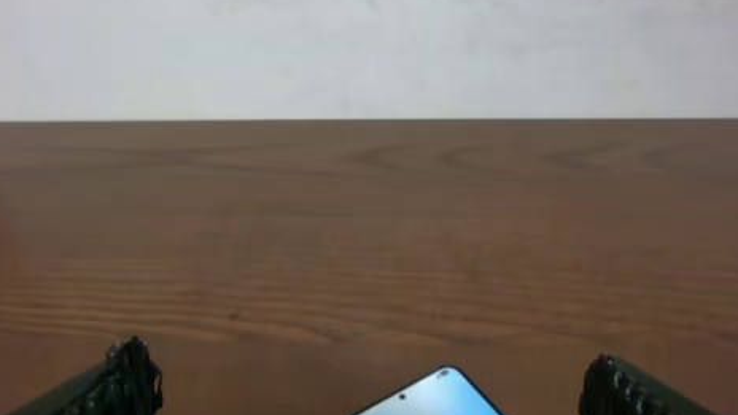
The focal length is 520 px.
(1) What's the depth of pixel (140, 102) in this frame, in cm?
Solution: About 61.5cm
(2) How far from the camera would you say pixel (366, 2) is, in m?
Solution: About 0.546m
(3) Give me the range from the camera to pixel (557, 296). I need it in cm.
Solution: About 35.1cm
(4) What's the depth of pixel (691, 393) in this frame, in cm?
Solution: About 28.4cm
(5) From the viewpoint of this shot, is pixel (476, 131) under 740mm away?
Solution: Yes
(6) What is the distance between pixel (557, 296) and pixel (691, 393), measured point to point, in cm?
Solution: About 9.4cm
